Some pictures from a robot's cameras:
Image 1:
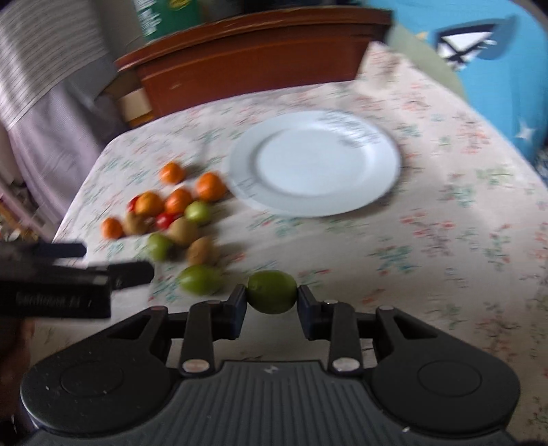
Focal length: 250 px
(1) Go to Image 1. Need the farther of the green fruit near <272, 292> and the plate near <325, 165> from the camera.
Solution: the plate
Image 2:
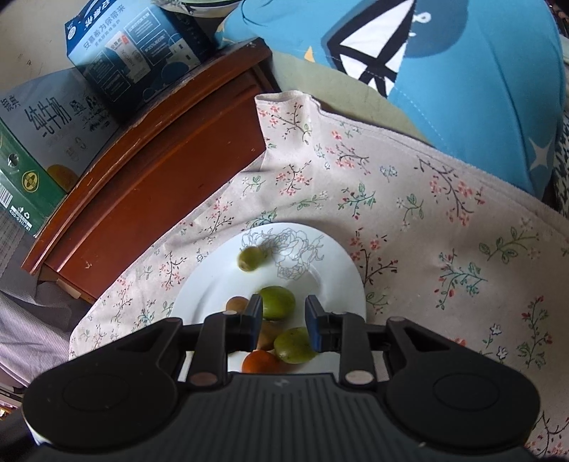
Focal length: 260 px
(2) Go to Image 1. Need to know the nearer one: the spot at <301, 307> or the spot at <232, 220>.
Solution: the spot at <301, 307>
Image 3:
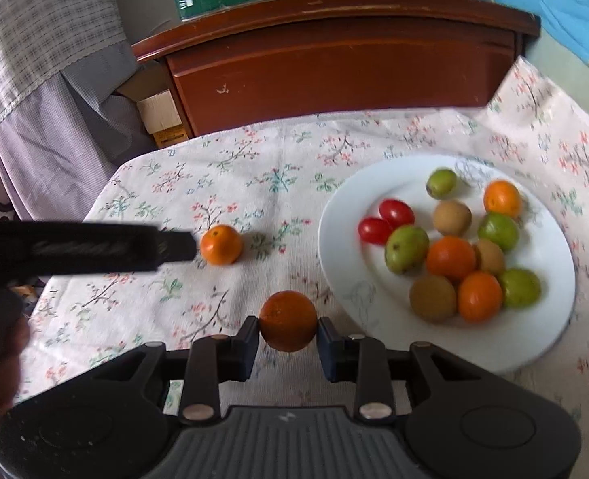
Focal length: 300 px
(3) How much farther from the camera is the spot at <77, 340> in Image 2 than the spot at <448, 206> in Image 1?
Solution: 141 millimetres
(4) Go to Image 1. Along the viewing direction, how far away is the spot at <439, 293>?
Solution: about 171 millimetres
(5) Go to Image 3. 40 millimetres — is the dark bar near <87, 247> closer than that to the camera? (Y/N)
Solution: N
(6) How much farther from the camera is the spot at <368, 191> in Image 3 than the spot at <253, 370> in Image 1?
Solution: 189 millimetres
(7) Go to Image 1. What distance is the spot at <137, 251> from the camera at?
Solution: about 256 millimetres
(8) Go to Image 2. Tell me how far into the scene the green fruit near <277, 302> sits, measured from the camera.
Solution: about 205 millimetres
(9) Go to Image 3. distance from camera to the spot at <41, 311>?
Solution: about 225 millimetres
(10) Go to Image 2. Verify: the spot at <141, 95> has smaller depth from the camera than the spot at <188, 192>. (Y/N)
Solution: N
